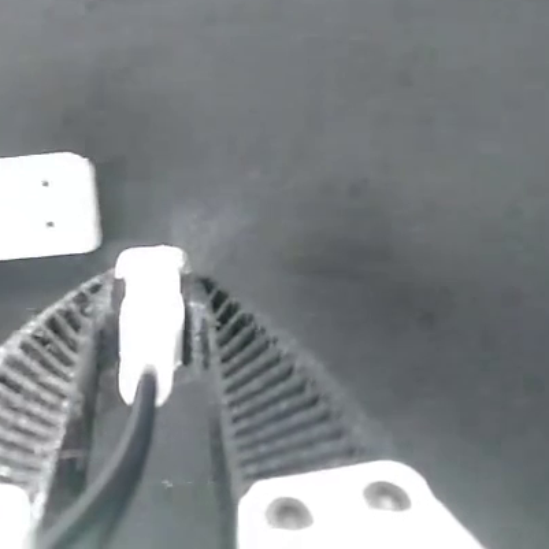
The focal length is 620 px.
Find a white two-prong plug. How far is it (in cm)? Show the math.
Pixel: (151, 315)
Edges: (118, 325), (184, 325)
Size in pixels = 184 - 118 = 66 px
Real size ≈ 1.2 cm
Distance from the camera = focal length * real size / size in pixels = 620 * 1.2 / 66 = 11.3 cm
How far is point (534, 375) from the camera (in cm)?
18.5
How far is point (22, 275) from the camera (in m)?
0.199
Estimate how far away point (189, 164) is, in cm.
19.9
